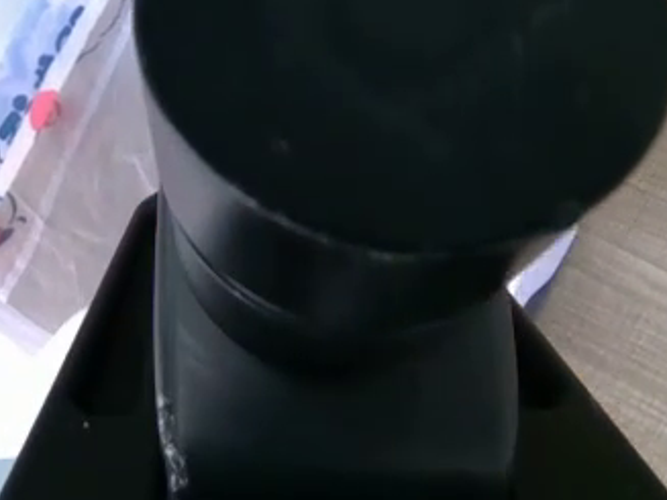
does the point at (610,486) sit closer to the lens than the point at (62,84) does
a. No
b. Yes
b. Yes
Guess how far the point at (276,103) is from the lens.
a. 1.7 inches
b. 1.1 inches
a. 1.7 inches
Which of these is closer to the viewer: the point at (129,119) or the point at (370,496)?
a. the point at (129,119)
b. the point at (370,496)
b. the point at (370,496)
